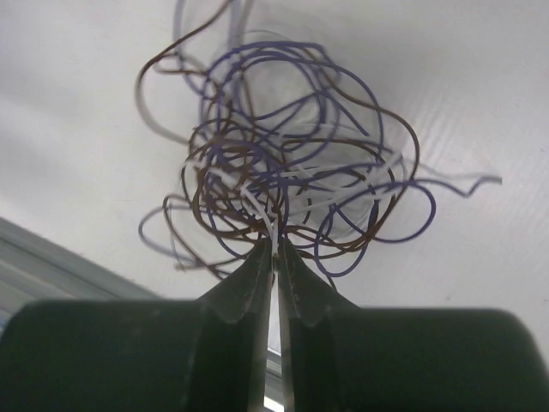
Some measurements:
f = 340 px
Which would the camera see as farther away: the spot at pixel (306, 226) or the spot at pixel (92, 226)?
=> the spot at pixel (92, 226)
Guess how far the spot at pixel (336, 185) is from the lens. Give it in cm. Say it as you would aloud.
=> nineteen centimetres
Checking: how far is the spot at pixel (68, 74) from my camera right now? Give it in cm. Say it as you would aloud.
=> twenty-one centimetres
Along the viewing direction, how far away is the spot at pixel (273, 34)? Give it in cm. Say it as you would aloud.
=> eighteen centimetres
How far into the scene is the spot at pixel (59, 114), counting from the camera? Give it in cm. Say it as you would aloud.
=> twenty-two centimetres
Is the camera more than 10 centimetres away from the spot at pixel (85, 159)?
=> yes
What's the spatial distance between the spot at pixel (59, 114) and the spot at pixel (306, 226)? Give it in cm. Say it as you would aloud.
=> eighteen centimetres
